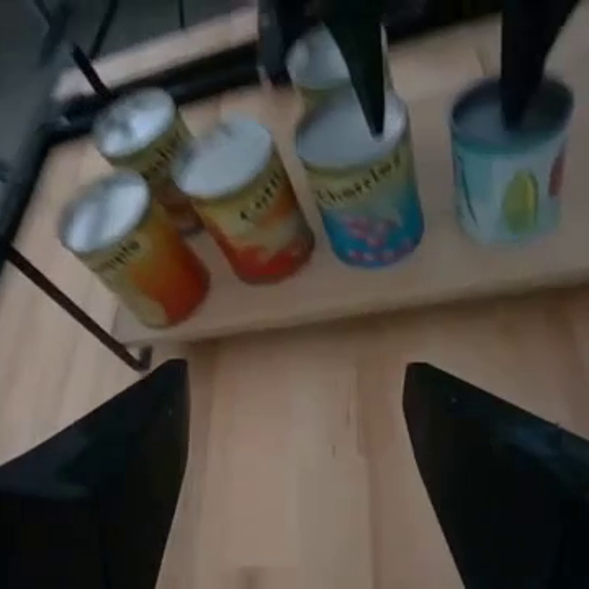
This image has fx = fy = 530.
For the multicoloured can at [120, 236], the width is 6.0 cm.
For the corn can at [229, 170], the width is 6.3 cm.
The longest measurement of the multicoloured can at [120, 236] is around 11.4 cm.
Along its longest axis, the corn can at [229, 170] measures 11.2 cm.
